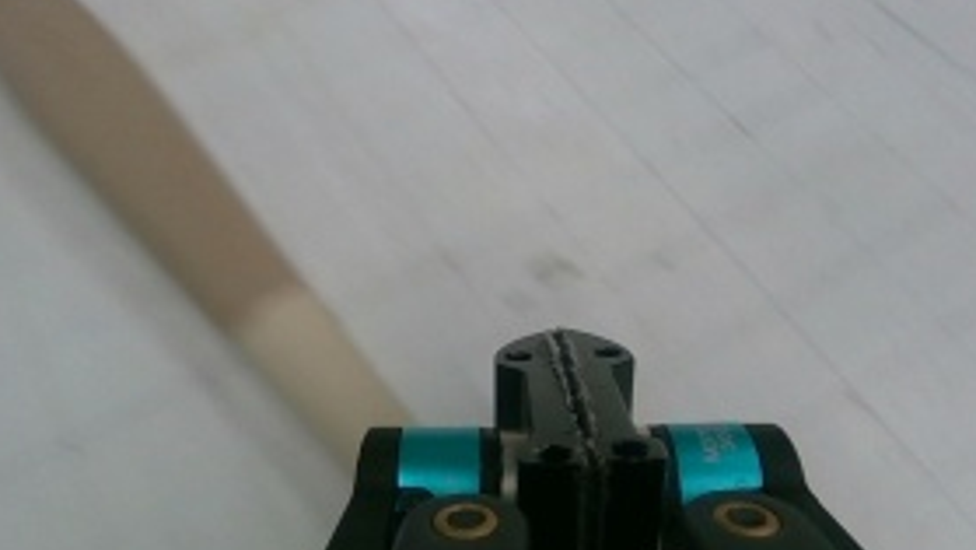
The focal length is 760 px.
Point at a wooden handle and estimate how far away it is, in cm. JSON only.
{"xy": [89, 99], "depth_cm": 16.1}
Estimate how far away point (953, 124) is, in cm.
15.8
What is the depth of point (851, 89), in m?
0.16
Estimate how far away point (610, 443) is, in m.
0.08
